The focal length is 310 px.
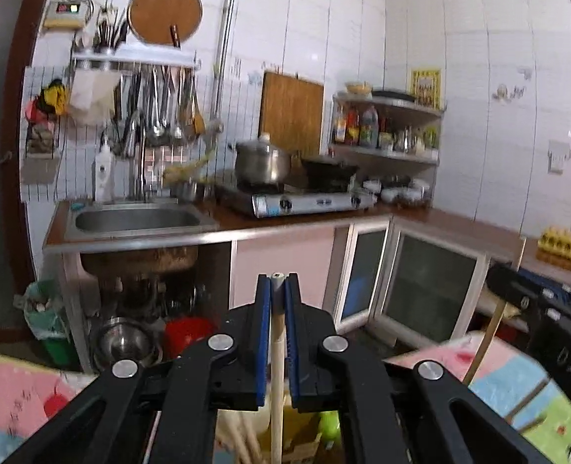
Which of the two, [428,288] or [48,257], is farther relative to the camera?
[428,288]

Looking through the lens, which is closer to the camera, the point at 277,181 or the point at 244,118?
the point at 277,181

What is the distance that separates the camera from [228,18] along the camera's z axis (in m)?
1.268

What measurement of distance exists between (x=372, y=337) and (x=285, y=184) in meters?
1.023

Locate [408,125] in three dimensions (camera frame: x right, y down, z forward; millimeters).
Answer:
(837, -703, 1874)

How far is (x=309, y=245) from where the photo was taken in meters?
1.328

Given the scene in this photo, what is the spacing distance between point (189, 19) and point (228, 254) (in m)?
1.123

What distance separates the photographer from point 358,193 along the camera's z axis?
1.480m

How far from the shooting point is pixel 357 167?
1.494 metres

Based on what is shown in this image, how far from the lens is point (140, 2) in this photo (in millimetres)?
985

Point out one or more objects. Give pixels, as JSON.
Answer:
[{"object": "pale wooden stick", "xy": [277, 369]}]

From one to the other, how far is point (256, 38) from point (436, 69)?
1.248m

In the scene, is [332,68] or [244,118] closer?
[244,118]

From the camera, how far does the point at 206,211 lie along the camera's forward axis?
119.4 cm

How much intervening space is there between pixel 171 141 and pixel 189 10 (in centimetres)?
66.7

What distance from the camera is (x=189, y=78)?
1243 mm

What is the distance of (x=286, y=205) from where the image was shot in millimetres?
1201

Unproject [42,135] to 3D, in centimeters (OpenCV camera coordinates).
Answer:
(-90.6, -33.9, 83.7)
